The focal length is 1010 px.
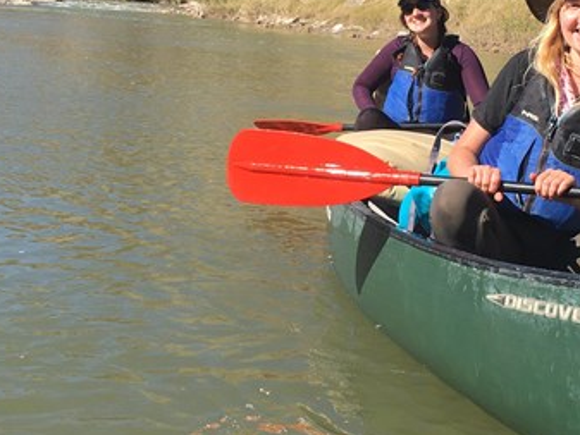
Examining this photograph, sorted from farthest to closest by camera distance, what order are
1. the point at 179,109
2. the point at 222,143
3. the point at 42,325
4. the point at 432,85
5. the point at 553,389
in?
the point at 179,109, the point at 222,143, the point at 432,85, the point at 42,325, the point at 553,389

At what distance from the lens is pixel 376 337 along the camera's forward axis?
416cm

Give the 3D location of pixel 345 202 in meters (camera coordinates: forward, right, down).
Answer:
(4.04, 0.22, -0.06)

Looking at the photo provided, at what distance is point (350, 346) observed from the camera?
13.3ft

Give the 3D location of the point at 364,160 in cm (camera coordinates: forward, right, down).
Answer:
(393, 29, -22)

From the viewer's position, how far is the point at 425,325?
11.6ft

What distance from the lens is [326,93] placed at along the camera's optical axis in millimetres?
12705

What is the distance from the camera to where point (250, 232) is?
5.77 meters

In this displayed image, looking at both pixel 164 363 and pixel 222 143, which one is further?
pixel 222 143

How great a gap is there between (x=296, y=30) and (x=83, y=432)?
25.5 meters

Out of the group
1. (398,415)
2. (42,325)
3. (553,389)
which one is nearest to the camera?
(553,389)

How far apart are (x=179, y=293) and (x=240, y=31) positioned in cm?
2164

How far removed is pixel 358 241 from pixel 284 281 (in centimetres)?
80

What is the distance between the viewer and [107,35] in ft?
70.0

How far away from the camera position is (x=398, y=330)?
3.85m

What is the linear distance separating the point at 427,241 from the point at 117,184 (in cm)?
367

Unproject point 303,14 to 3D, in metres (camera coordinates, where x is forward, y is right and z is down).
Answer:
(29.78, 0.41, -6.05)

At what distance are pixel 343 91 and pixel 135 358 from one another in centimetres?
955

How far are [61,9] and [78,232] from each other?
89.6 ft

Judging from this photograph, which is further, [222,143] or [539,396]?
[222,143]

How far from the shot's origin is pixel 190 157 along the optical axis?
7.78 m

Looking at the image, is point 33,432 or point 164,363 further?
point 164,363

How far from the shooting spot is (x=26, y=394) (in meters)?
3.45
